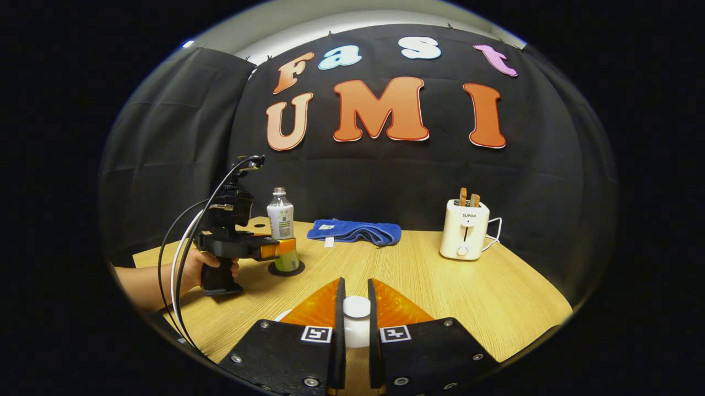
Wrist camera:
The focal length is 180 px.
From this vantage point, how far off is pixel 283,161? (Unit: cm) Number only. 79.9
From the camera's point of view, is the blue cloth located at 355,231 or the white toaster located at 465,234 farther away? blue cloth
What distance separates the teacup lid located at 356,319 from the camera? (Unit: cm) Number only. 9.1
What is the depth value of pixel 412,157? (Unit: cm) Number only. 60.9
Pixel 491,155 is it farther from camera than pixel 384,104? no
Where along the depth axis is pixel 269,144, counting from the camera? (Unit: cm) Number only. 81.4
